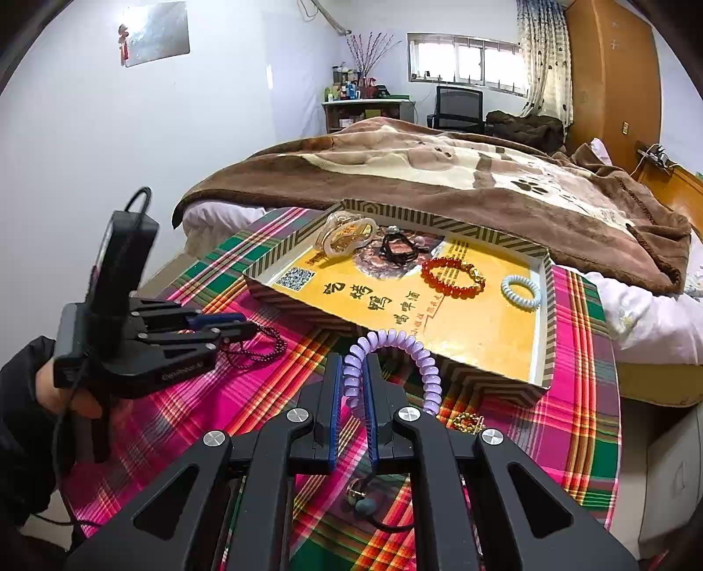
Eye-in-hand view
distance camera to the spot at (389,159) = 0.8m
the spot at (261,69) depth = 1.3m
the spot at (340,106) camera distance = 2.1m
depth to the spot at (434,131) = 1.4m
camera distance the spot at (522,124) minus the spot at (521,438) = 1.3m
camera-to-spot at (360,221) distance = 0.3m
